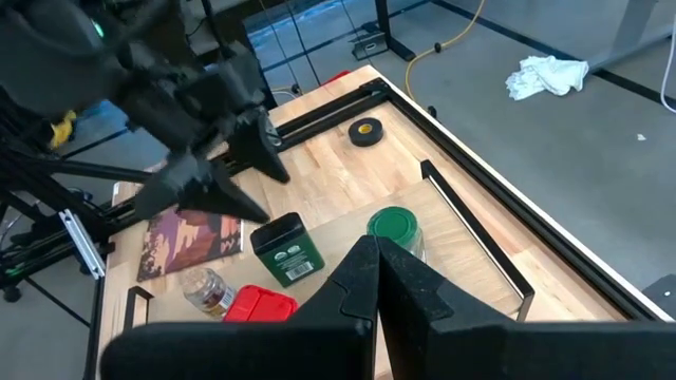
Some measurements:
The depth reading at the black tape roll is 76 cm.
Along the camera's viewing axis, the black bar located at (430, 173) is 45 cm out.
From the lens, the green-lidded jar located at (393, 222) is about 30 cm away.
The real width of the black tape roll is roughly 8 cm.
